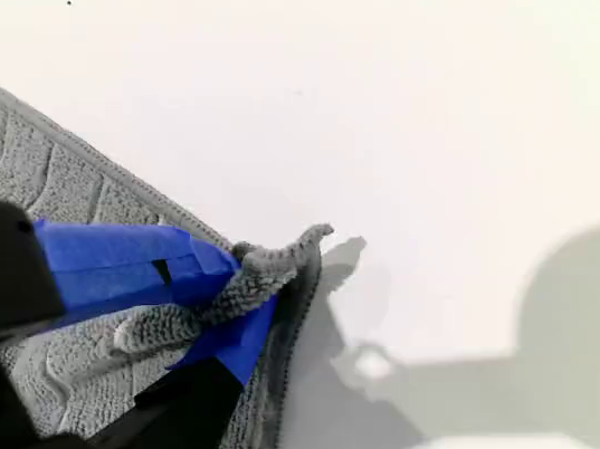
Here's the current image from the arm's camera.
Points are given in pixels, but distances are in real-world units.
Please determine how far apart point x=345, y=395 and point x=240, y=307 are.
44 millimetres
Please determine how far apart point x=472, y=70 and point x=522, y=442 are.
94 millimetres
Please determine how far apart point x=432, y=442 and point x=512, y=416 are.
22 millimetres
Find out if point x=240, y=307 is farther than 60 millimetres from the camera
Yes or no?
Yes
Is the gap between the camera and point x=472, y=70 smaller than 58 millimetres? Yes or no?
No
